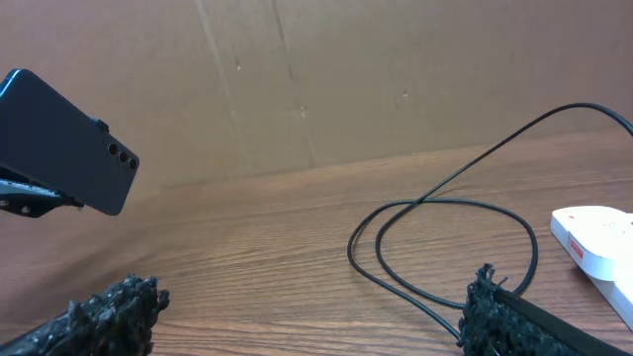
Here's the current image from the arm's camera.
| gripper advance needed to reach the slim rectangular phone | 19.7 cm |
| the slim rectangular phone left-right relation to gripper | Left |
